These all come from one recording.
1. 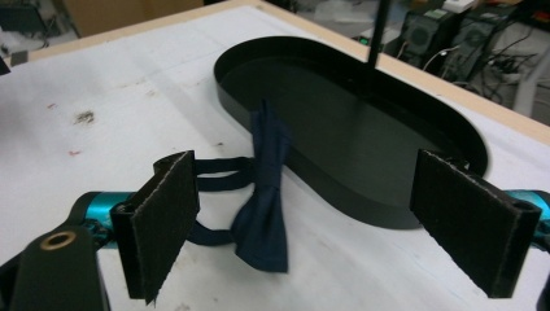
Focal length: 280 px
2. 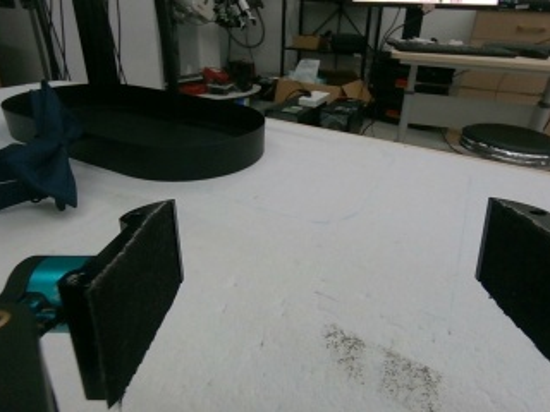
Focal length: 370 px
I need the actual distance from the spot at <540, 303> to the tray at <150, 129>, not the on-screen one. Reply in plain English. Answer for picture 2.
A string stretched from the spot at <540, 303> to the tray at <150, 129> would measure 16.3 inches.

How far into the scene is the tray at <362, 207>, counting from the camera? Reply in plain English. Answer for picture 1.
From where the picture was taken, the tray at <362, 207> is about 8.0 inches away.

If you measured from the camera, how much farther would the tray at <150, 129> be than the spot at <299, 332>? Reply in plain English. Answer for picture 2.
Taking the spot at <299, 332> as the reference, the tray at <150, 129> is farther away by 10.0 inches.

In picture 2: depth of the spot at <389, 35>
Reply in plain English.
The spot at <389, 35> sits 113.6 inches from the camera.

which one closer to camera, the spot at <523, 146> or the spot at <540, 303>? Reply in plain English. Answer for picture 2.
Of the two, the spot at <523, 146> and the spot at <540, 303>, the one nearest the camera is the spot at <540, 303>.

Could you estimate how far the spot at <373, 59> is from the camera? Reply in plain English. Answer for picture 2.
The range from the camera to the spot at <373, 59> is 105.7 inches.

